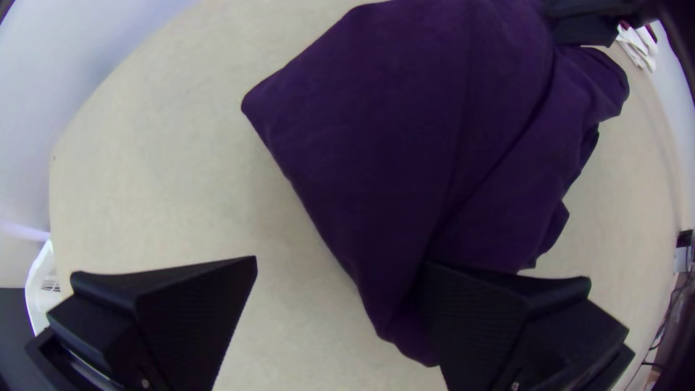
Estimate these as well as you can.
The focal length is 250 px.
<question>From the camera's point of view, is the shirt at (390, 130) more than 10 centimeters away? Yes or no?</question>
<answer>no</answer>
<question>For this image, determine the depth of the surface at (304, 147). Use cm.</question>
<answer>Approximately 9.7 centimeters.</answer>
<question>Determine the distance from the shirt at (390, 130) to the surface at (160, 247). Use cm.</question>
<answer>roughly 16.9 centimeters</answer>
<question>Is the distance from the camera to the surface at (329, 382) smaller than the distance from the camera to the surface at (160, 247)? Yes or no?</question>
<answer>yes</answer>
